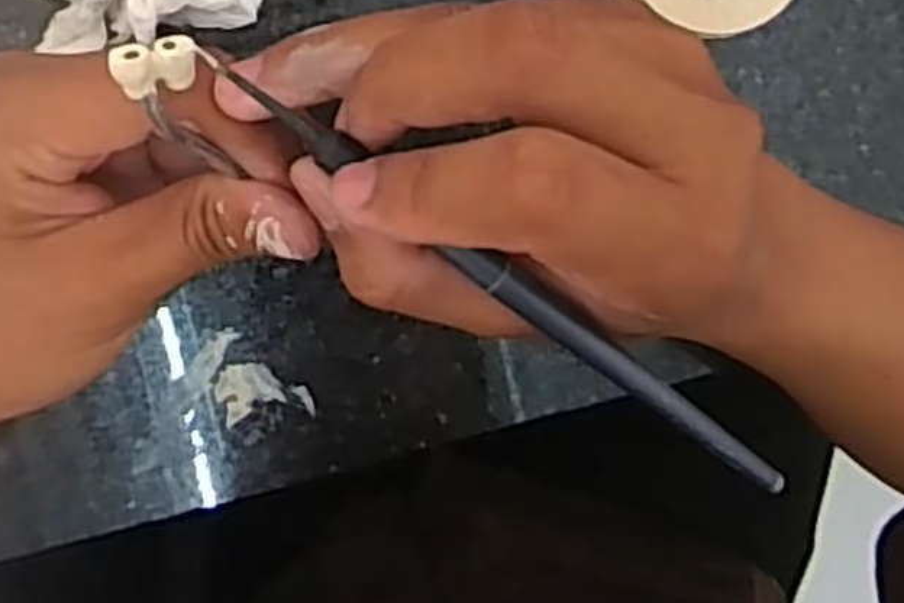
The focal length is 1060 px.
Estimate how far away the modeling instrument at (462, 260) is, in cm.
22.4
